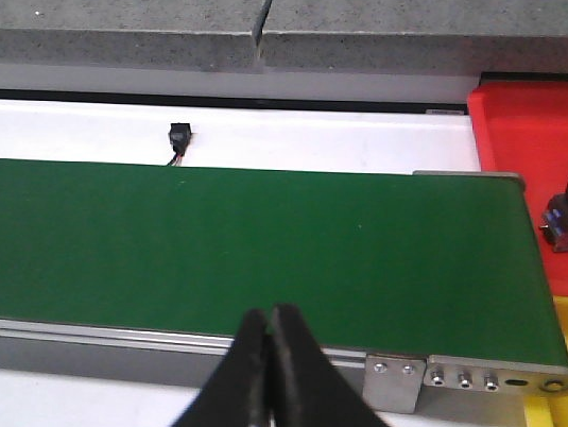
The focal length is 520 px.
Find the distance between pixel (x=219, y=57) and the camera.
53.1 centimetres

How much further from the lens than pixel (x=391, y=218) is pixel (x=430, y=38)?
12.1 centimetres

As seen in the photo, which lies farther from the camera: pixel (x=297, y=224) or pixel (x=177, y=110)?
pixel (x=177, y=110)

Taking depth into account, what's the distance between pixel (x=430, y=38) and pixel (x=444, y=242)?
23.0 centimetres

From where this photo was taken, how far away is pixel (x=444, y=242)?
35.3 centimetres

How much distance separates the camera from pixel (x=431, y=408)?
34.8 centimetres

Length of the straight line joining pixel (x=391, y=218) and pixel (x=177, y=110)?
31.7 centimetres

Roughly how far is pixel (x=431, y=408) from pixel (x=297, y=224) in the actual scene?
14.8 centimetres

